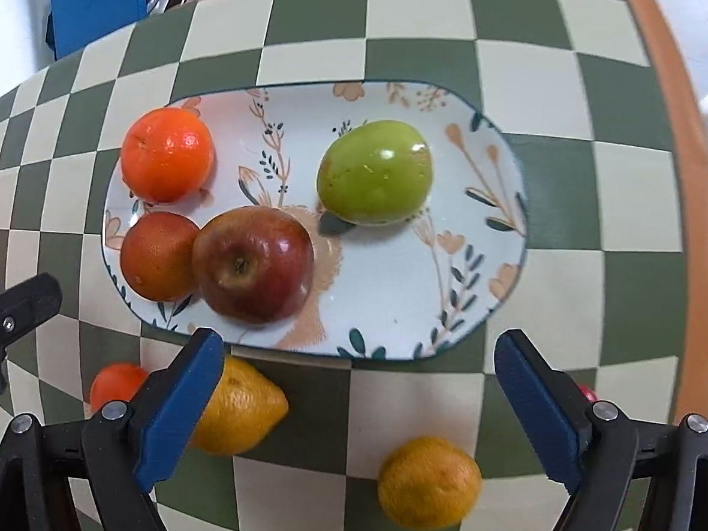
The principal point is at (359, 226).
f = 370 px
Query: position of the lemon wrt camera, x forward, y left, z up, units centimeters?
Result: (17.1, 6.5, -9.7)
